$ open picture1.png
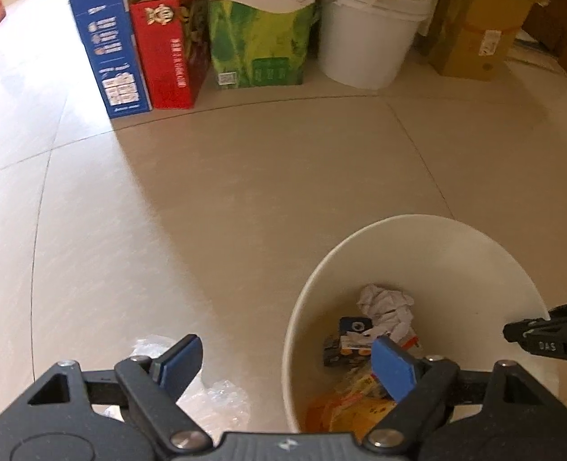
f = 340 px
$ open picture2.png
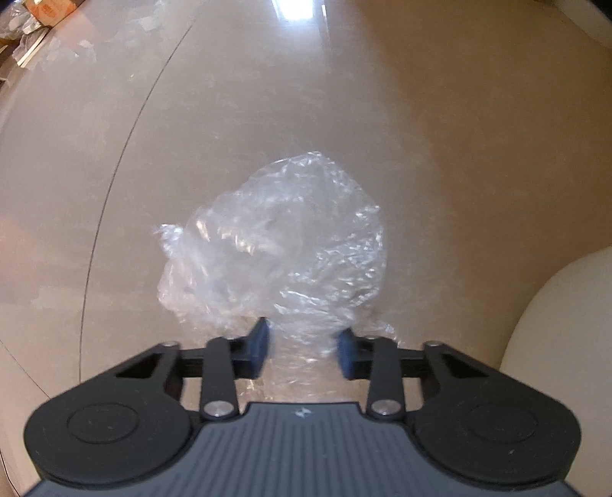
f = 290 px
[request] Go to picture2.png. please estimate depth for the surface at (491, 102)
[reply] 21.7 centimetres.
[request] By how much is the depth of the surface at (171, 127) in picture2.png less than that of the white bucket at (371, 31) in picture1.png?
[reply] 34.4 centimetres.
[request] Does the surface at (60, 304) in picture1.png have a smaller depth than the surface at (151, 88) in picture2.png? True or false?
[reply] False.
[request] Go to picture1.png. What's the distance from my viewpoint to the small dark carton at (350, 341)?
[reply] 37.0 centimetres.
